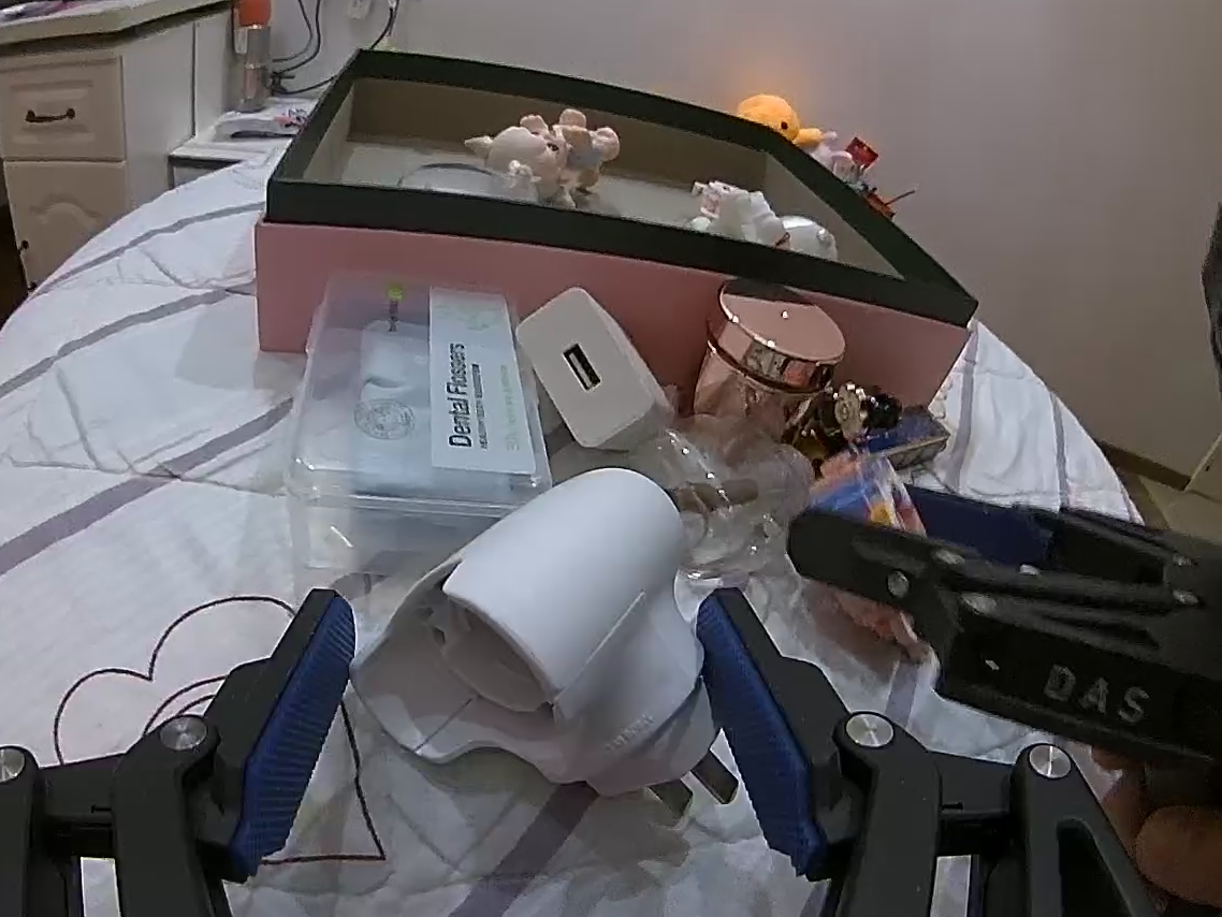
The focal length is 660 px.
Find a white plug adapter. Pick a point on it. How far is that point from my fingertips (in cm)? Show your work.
Where the fingertips would meet: pixel (517, 601), depth ≈ 13.1 cm
White plug adapter: pixel (591, 368), depth ≈ 17.4 cm
Forward = object depth - fingertip depth = 17.4 - 13.1 = 4.3 cm
Right of the fingertips ≈ 1.9 cm
Down from the fingertips ≈ -5.1 cm
Total distance = √(forward² + right² + down²) = √(4.3² + 1.9² + (-5.1)²) = 6.9 cm
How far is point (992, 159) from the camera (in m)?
1.244
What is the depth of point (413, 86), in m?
0.360
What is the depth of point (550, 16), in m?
1.179
